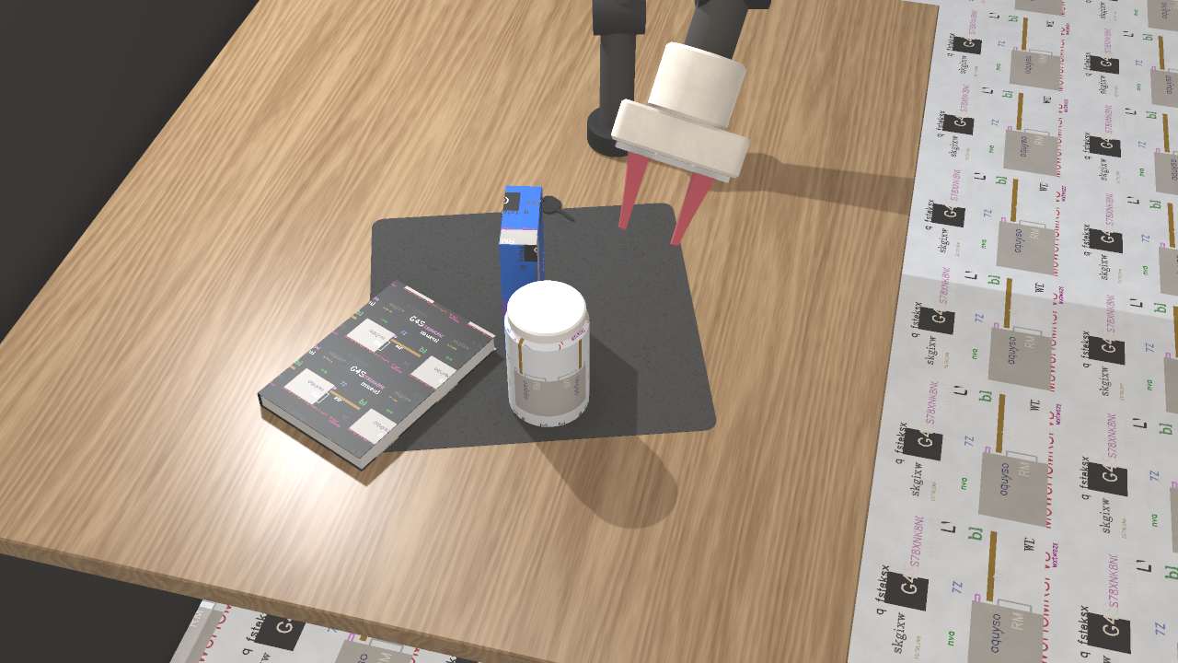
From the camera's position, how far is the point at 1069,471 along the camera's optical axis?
2.49 m

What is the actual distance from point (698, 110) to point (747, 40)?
844 mm

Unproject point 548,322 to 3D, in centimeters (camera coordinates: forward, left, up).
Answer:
(140.3, 4.1, 0.9)

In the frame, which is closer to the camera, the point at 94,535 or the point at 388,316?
the point at 94,535

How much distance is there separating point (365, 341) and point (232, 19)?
0.72 meters

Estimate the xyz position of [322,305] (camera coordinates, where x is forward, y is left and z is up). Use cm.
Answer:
(162.2, 30.8, 3.0)

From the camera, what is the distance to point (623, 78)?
1.74 metres

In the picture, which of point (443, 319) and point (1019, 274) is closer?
point (443, 319)

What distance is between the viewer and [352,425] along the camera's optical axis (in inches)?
57.70

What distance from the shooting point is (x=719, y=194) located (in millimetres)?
1762

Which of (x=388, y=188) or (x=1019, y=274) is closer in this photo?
(x=388, y=188)

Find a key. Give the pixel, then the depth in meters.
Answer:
(554, 206), 1.739 meters

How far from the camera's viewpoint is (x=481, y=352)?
1.55m

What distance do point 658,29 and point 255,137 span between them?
0.59 meters

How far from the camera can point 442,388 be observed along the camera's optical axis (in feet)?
4.97

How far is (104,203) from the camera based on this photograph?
1.77m

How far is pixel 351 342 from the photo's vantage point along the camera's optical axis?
155.0 cm

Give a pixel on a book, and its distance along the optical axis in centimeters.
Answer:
(377, 374), 151.7 centimeters

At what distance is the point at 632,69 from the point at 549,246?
0.820ft
